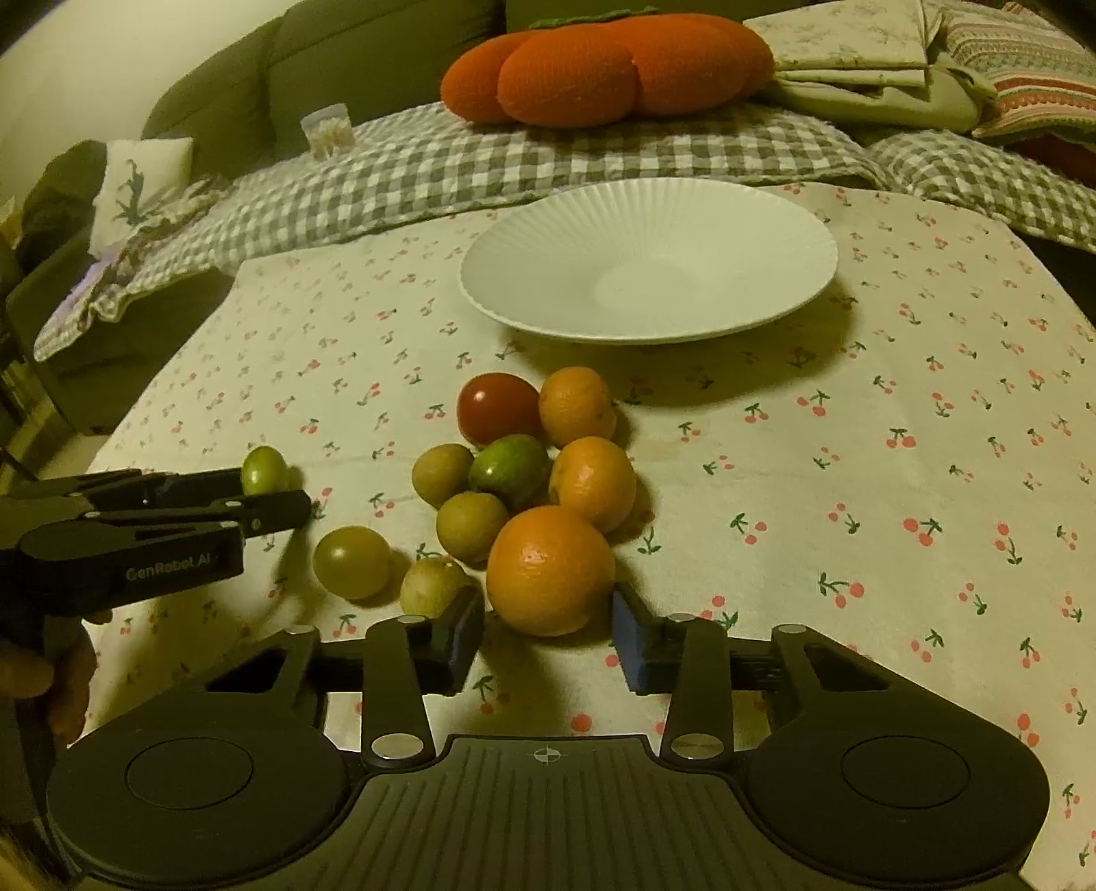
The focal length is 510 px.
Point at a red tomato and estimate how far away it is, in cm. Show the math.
Position in the image: (496, 404)
Edges: (456, 416), (538, 399)
Size in pixels = √((538 − 456)² + (416 − 399)²) = 84 px
True size ≈ 3.6 cm
Depth = focal length × true size ÷ size in pixels = 510 × 3.6 ÷ 84 = 21.9 cm
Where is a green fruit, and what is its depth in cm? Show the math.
Position in the image: (439, 474)
Edges: (416, 491), (471, 453)
Size in pixels = √((471 − 416)² + (491 − 453)²) = 67 px
True size ≈ 2.7 cm
Depth = focal length × true size ÷ size in pixels = 510 × 2.7 ÷ 67 = 20.6 cm
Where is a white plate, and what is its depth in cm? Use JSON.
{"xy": [629, 261], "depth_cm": 30.4}
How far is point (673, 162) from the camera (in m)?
0.37
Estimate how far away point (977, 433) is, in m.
0.17
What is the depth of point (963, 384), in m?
0.19
